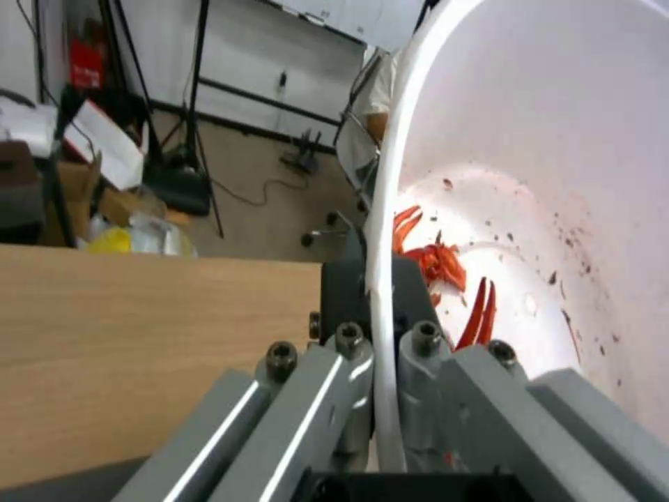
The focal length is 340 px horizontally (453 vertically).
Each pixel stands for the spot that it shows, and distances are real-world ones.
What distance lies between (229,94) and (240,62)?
0.677 ft

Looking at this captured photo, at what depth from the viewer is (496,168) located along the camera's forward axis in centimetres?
21.7

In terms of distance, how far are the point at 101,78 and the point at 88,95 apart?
0.213m

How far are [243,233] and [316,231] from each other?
56.4 cm

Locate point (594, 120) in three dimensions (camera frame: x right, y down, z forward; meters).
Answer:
(0.148, -0.057, 0.191)

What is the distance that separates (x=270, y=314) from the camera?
58.2 cm

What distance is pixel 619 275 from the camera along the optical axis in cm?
20.7

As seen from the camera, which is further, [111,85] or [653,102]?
[111,85]

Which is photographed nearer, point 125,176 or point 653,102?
point 653,102

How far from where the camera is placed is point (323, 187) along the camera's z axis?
2.879 metres

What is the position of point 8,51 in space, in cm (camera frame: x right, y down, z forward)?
(-120.9, -56.1, 123.8)

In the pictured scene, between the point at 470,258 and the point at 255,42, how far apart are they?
109.75 inches

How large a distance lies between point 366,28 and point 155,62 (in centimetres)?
163.2

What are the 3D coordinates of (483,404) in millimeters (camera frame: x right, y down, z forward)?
(34, 26, 76)

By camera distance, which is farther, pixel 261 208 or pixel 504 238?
pixel 261 208

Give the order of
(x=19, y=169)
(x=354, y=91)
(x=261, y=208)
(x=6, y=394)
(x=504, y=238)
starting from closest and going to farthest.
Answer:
1. (x=504, y=238)
2. (x=6, y=394)
3. (x=19, y=169)
4. (x=354, y=91)
5. (x=261, y=208)

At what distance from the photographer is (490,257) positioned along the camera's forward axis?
0.220 m

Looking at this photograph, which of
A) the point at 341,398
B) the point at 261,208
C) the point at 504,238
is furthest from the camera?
the point at 261,208

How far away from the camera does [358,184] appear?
1.987 meters

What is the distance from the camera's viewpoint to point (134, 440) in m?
0.379

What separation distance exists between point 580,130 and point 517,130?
0.034 metres

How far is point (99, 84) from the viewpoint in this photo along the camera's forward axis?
6.660 ft

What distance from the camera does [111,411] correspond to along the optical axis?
1.270ft
